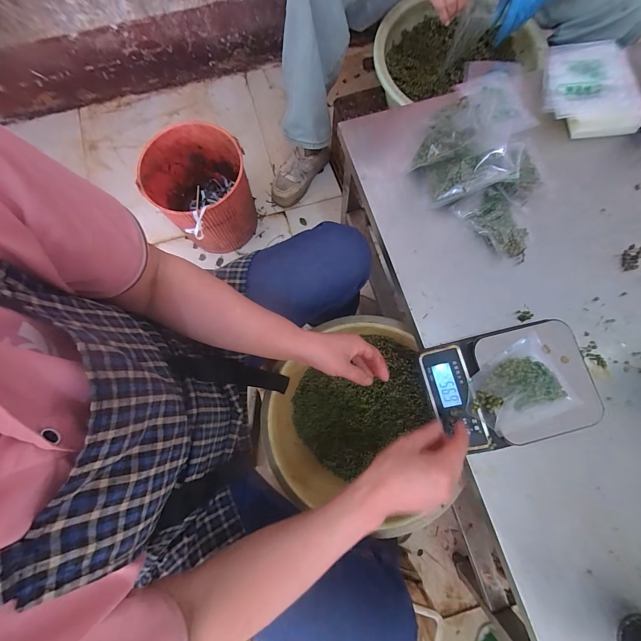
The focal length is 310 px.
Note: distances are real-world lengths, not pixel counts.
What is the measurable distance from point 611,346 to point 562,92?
456 millimetres

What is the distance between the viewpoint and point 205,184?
1.027 metres

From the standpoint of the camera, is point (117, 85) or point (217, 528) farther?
point (117, 85)

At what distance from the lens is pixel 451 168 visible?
0.515m

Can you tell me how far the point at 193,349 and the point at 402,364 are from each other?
1.237 feet

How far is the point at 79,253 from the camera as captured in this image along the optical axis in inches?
9.87

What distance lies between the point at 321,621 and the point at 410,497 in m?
0.207

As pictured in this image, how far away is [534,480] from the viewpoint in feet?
1.478

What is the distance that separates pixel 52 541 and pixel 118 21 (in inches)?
55.49

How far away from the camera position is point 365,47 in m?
1.226

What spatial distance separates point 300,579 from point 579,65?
0.904 metres

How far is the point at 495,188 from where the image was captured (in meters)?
0.532

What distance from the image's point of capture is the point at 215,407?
0.416m

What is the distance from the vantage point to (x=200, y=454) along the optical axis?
37.2 cm

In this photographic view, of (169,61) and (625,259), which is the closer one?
(625,259)

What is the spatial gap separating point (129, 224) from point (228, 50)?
122.7cm

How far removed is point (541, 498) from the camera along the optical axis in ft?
1.458

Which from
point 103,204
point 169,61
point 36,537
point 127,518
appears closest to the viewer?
point 36,537

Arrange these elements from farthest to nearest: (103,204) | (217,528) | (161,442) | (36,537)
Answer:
(217,528) > (103,204) > (161,442) > (36,537)

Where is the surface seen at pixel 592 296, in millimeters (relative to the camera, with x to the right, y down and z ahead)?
(448, -40, 517)

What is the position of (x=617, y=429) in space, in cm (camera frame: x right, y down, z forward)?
(44.5, 16.3, 47.0)

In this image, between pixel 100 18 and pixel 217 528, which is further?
pixel 100 18

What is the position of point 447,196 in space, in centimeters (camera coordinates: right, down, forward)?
(21.1, -20.6, 52.1)
